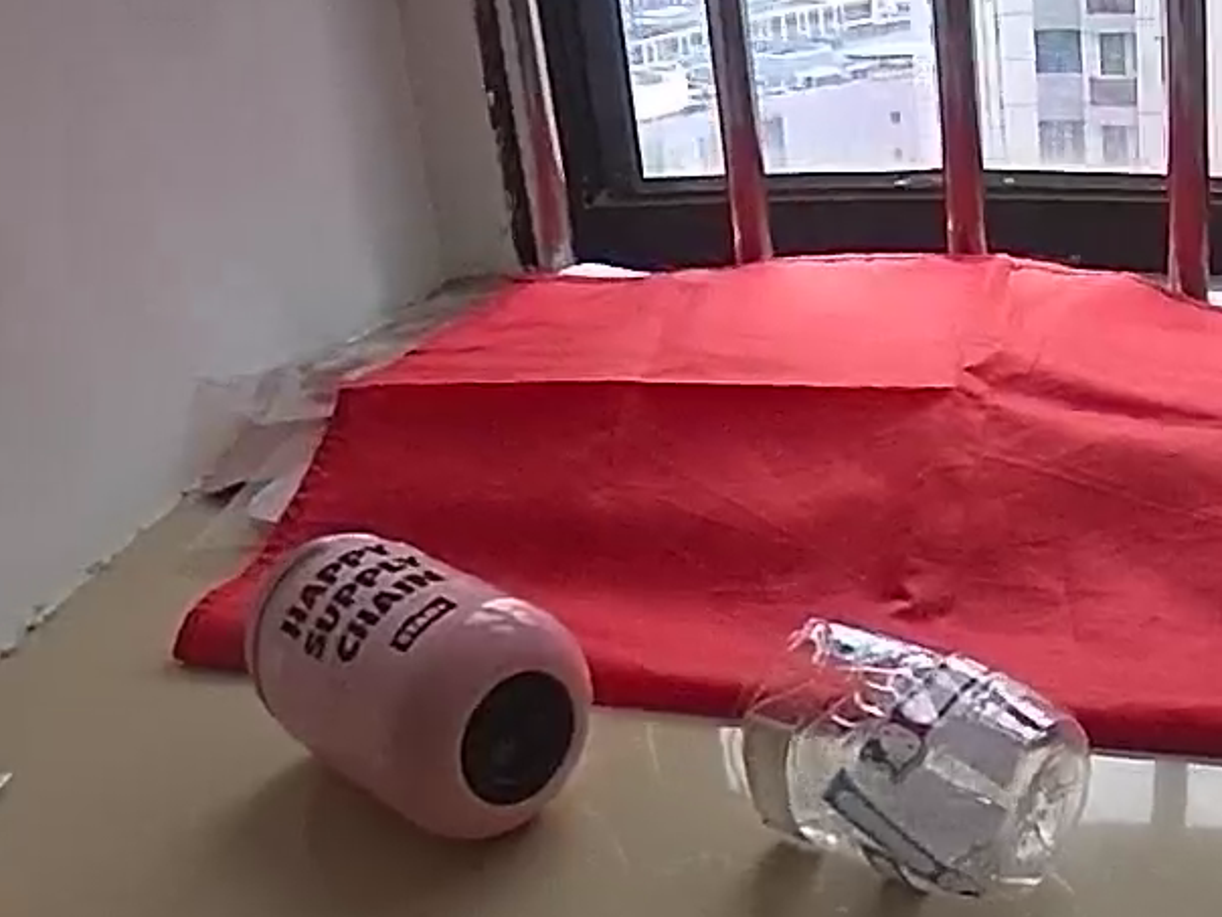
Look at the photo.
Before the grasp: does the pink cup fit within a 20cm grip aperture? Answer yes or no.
Yes.
